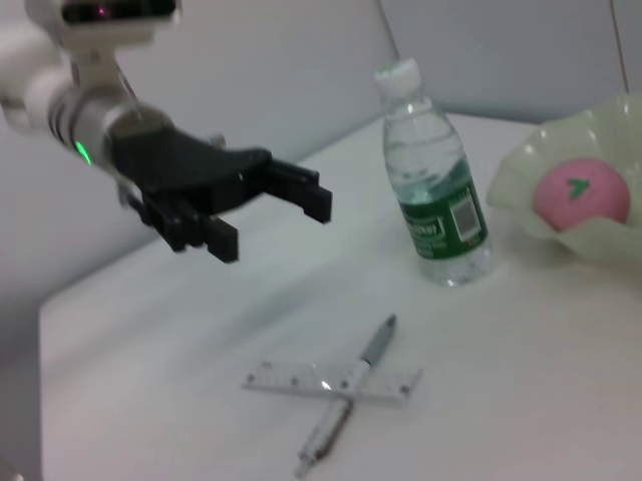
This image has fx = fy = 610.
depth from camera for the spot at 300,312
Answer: Around 542mm.
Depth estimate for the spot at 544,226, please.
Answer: Around 435mm.
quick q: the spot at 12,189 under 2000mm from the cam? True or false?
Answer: True.
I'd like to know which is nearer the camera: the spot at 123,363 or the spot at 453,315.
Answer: The spot at 453,315.
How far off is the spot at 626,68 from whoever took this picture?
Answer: Around 568mm.
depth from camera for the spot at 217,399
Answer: Around 478mm.
